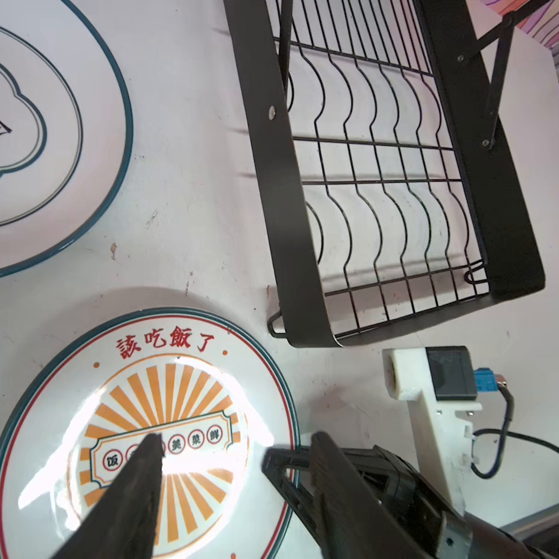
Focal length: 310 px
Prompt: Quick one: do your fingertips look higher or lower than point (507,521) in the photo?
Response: higher

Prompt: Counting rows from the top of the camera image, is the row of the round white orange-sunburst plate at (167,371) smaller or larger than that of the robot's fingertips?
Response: smaller

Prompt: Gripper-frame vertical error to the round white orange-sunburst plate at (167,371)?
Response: down by 5.8 cm

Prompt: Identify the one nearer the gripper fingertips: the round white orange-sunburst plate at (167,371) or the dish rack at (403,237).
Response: the round white orange-sunburst plate

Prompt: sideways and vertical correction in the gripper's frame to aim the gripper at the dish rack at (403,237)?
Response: right by 17.0 cm / down by 2.2 cm

